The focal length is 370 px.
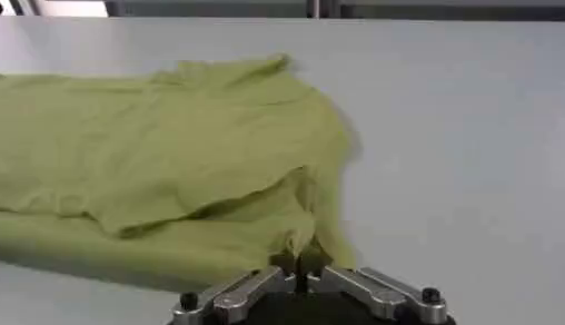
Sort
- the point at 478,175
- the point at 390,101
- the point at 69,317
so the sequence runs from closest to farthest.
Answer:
the point at 69,317
the point at 478,175
the point at 390,101

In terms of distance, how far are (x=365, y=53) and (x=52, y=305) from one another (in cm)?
45.3

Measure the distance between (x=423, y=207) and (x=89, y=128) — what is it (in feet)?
1.066

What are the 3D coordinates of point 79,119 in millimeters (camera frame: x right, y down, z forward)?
(-213, -44, 391)

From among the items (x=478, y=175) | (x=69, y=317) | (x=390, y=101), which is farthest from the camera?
(x=390, y=101)

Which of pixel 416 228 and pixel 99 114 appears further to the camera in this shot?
pixel 99 114

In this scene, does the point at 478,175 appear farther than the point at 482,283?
Yes

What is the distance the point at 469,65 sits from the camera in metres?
0.471

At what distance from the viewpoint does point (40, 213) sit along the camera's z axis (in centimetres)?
28.4

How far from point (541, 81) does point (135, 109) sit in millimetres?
463

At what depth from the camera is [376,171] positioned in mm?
319

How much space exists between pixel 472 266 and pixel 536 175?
12.6 cm

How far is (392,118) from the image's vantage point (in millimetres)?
384

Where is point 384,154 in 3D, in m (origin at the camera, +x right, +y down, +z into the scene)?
(0.094, -0.007, 0.338)

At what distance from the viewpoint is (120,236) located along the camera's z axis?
256mm

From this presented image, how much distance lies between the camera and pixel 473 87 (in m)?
0.427

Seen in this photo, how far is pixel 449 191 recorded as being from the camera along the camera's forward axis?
294mm

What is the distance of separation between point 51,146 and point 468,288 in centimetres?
37.1

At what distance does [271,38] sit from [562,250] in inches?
18.30

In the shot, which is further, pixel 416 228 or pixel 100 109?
pixel 100 109

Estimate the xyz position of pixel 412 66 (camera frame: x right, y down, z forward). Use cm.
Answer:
(16.7, -12.3, 47.7)

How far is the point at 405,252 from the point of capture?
0.249 meters

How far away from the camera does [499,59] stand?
0.478 m
